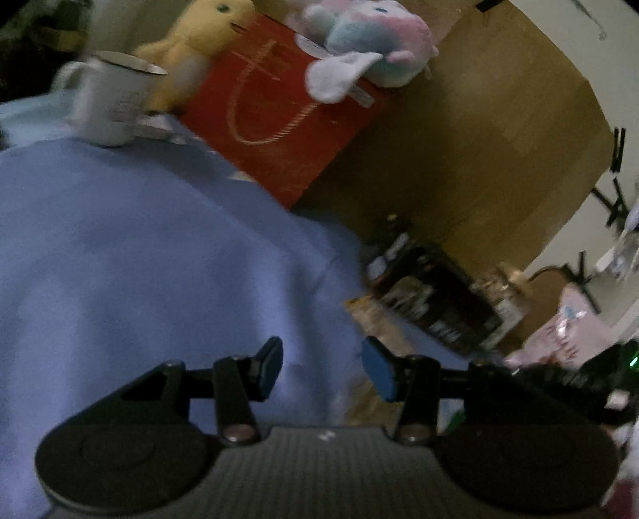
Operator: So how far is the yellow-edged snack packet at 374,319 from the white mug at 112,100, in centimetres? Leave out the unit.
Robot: 32.7
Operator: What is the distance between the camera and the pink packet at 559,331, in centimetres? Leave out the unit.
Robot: 45.1
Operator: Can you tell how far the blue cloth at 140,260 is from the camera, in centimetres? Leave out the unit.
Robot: 16.1
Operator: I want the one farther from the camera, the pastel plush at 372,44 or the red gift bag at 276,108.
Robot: red gift bag
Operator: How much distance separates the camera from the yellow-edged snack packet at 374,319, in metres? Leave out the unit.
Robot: 0.289
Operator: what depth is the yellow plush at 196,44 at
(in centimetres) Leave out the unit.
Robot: 26.9
